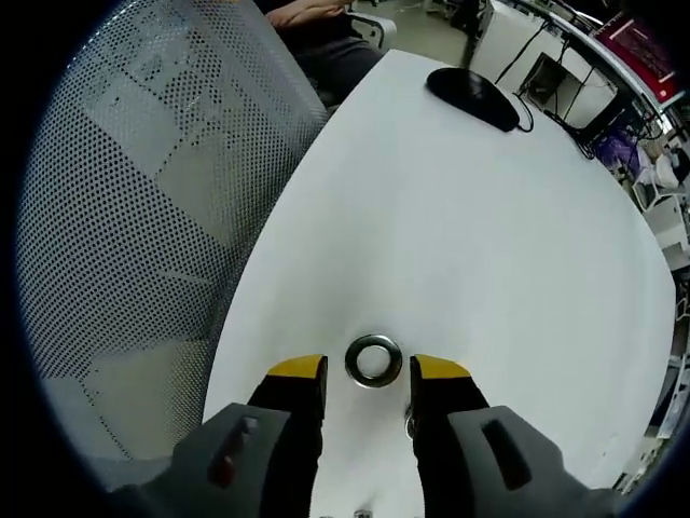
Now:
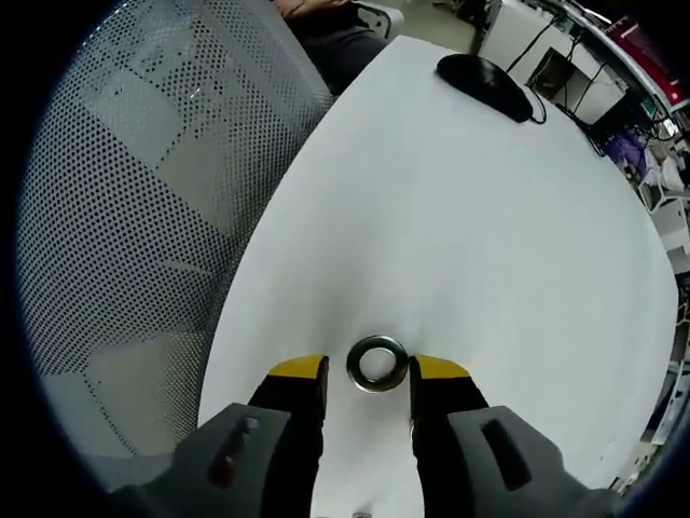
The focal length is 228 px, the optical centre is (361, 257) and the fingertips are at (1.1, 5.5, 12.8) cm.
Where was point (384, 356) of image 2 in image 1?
[380, 354]
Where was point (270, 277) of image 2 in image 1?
[271, 285]
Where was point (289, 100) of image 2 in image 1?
[285, 114]
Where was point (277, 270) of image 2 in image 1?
[278, 278]
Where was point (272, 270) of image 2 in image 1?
[273, 278]
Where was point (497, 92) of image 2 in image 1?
[484, 103]
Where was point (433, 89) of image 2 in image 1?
[424, 102]
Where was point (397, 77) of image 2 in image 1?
[389, 91]
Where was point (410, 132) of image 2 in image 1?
[401, 146]
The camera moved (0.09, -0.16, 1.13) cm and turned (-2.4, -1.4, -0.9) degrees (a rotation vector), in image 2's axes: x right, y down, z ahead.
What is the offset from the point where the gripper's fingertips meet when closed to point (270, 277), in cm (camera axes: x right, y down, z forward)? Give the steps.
Same point in image 1: (271, 285)
Lens distortion: small
With the camera's turn undone = (271, 285) rotated by (2.4, 1.4, 0.9) degrees = (277, 274)
Disparity in x = 277 − 270 = 7 px, too small to triangulate
Depth ≈ 13.5 cm
Right of the camera ≈ -5.7 cm
Down from the camera ≈ 1.3 cm
From the fingertips = (right, down, depth) − fingertips = (-5.7, 1.3, 13.5) − (1.1, 5.5, 12.8) = (-6.8, -4.2, 0.7) cm
Between the fingers? no
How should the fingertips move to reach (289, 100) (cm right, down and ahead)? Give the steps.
Same point in image 1: (285, 114)
Lens distortion: too large to triangulate
Depth ≈ 14.3 cm
Right of the camera ≈ -5.7 cm
Down from the camera ≈ -12.4 cm
From the fingertips = (right, down, depth) − fingertips = (-5.7, -12.4, 14.3) − (1.1, 5.5, 12.8) = (-6.8, -17.9, 1.5) cm
Between the fingers? no
